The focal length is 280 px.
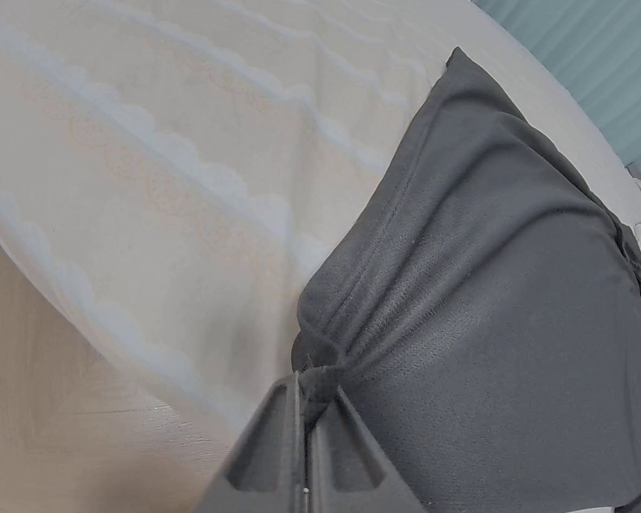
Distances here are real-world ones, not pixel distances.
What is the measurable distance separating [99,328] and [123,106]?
0.359ft

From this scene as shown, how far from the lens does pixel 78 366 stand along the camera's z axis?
38.9cm

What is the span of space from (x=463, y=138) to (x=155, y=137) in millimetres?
205

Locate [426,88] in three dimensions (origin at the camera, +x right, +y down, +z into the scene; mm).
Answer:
(101, -155, 228)

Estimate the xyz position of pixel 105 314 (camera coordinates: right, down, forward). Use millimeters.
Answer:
(-86, 25, 95)

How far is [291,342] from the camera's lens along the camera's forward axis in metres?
0.11

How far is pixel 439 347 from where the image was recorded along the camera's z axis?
0.418 feet

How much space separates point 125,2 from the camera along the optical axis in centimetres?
14.0

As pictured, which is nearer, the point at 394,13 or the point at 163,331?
the point at 163,331

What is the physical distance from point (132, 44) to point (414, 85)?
227mm

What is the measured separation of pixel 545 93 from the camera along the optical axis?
0.52 meters

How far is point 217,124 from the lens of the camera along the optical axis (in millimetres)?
130

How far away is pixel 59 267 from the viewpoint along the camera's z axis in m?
0.09

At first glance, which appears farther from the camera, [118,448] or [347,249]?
[118,448]

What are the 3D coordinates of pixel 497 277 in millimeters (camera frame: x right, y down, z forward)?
(105, 13, 152)

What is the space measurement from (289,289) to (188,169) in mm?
71

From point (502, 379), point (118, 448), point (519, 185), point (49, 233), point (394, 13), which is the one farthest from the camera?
point (118, 448)

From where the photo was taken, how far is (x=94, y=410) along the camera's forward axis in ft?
1.26

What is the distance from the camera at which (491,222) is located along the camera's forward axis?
6.40 inches

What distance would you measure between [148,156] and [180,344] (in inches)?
3.34

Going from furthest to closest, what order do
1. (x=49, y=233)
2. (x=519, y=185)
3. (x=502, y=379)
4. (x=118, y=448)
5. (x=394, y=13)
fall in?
(x=118, y=448)
(x=394, y=13)
(x=519, y=185)
(x=502, y=379)
(x=49, y=233)

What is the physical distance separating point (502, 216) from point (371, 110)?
0.12 metres

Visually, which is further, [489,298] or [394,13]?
[394,13]
